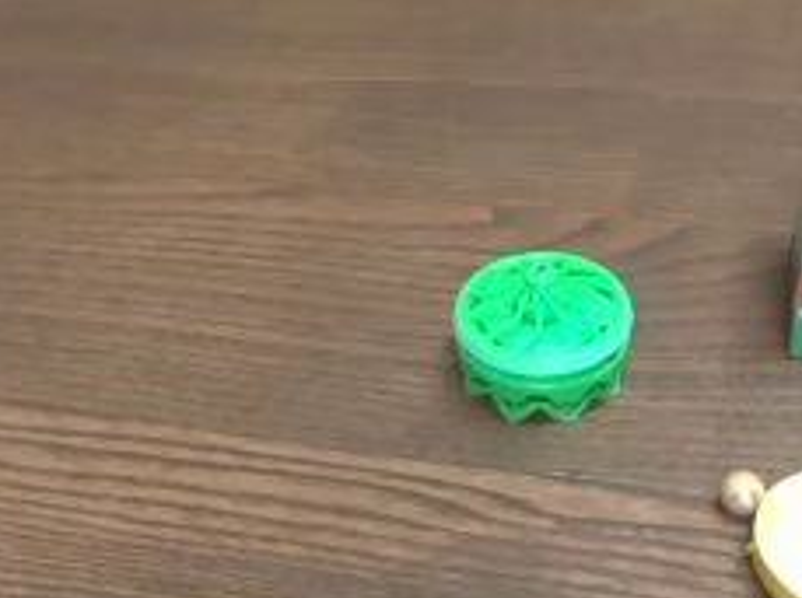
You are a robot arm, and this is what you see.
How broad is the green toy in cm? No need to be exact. 5 centimeters
